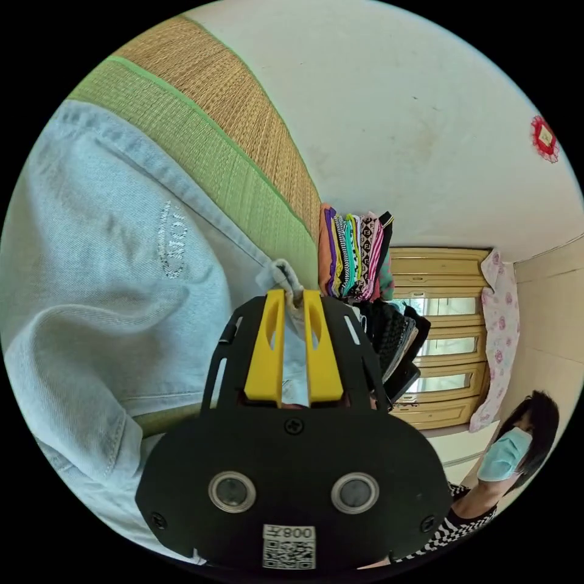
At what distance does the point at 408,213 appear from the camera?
81.4 cm

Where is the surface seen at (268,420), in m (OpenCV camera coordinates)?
(-0.009, 0.041, 0.048)

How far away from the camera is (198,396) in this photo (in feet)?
0.54

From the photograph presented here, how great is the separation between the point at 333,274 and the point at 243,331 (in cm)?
65.7

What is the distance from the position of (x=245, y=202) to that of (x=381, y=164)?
1.971ft

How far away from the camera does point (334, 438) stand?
4.3 centimetres

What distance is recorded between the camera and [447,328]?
1.28m

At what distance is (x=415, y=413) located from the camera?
130.0 centimetres

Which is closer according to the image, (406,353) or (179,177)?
(179,177)

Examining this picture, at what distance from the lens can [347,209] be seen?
86.4cm

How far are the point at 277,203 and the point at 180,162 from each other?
10.08 inches

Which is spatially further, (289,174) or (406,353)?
(406,353)

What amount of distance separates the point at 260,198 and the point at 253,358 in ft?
1.04

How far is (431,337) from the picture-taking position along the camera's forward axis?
1.35m

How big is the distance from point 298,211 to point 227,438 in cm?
55.6

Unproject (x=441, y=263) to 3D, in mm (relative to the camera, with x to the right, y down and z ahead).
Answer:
(1413, -329, 1286)

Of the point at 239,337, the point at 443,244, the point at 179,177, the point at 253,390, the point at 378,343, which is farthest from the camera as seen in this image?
the point at 443,244

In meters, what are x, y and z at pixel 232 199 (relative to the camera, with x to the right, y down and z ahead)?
(-0.095, -0.148, 0.226)

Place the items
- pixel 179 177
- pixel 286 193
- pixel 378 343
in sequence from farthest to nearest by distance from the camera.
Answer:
1. pixel 378 343
2. pixel 286 193
3. pixel 179 177

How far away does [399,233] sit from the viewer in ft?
3.66

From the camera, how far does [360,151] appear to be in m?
0.46

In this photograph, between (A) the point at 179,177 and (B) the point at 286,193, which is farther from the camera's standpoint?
(B) the point at 286,193

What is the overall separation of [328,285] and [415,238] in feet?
3.46
